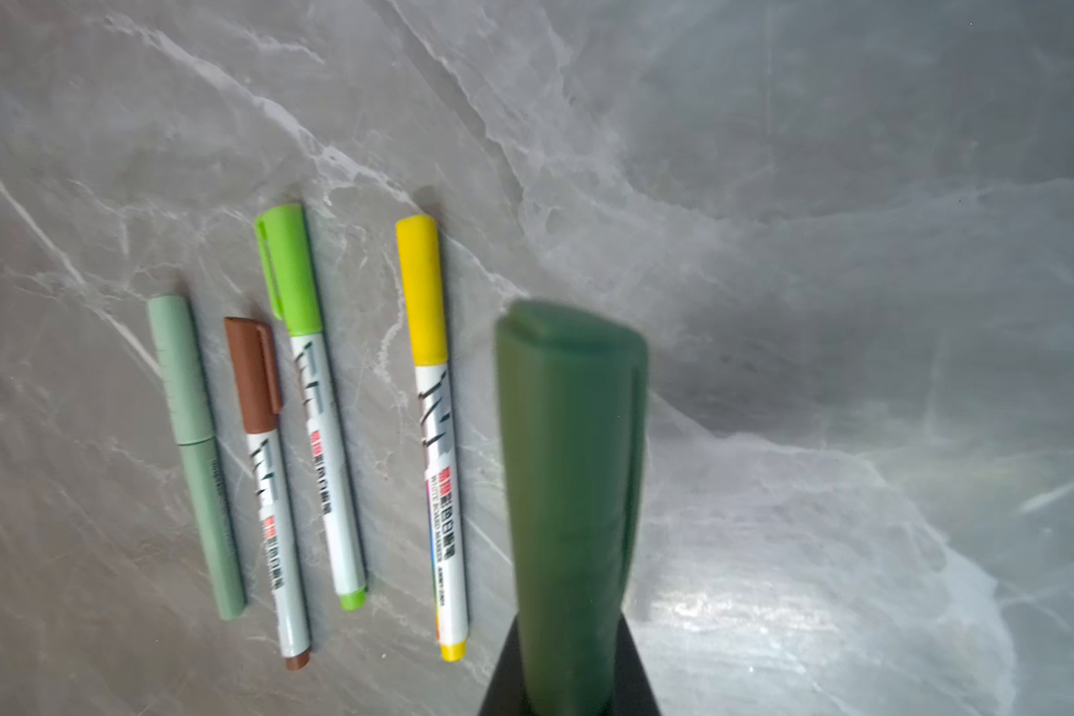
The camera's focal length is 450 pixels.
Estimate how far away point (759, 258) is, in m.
0.114
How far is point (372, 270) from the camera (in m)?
0.156
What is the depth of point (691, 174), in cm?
11.6
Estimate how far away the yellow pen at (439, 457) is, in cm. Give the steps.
Actual span ≈ 14.2 cm
Opposite edges: (415, 216), (459, 658)
Span in the image = sqrt((459 - 415)^2 + (658 - 216)^2) = 444 px
Distance = focal length * actual span / span in the image = 450 * 14.2 / 444 = 14.4 cm
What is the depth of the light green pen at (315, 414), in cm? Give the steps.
Actual span ≈ 14.1 cm
Opposite edges: (276, 207), (352, 609)
Span in the image = sqrt((352 - 276)^2 + (609 - 207)^2) = 409 px
Distance = focal length * actual span / span in the image = 450 * 14.1 / 409 = 15.5 cm
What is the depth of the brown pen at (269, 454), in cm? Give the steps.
Actual span ≈ 14.1 cm
Opposite edges: (246, 319), (305, 664)
Span in the image = sqrt((305 - 246)^2 + (664 - 319)^2) = 350 px
Distance = focal length * actual span / span in the image = 450 * 14.1 / 350 = 18.1 cm
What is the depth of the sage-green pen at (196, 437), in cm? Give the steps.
Actual span ≈ 13.8 cm
Opposite edges: (166, 295), (234, 617)
Span in the image = sqrt((234 - 166)^2 + (617 - 295)^2) = 329 px
Distance = focal length * actual span / span in the image = 450 * 13.8 / 329 = 18.9 cm
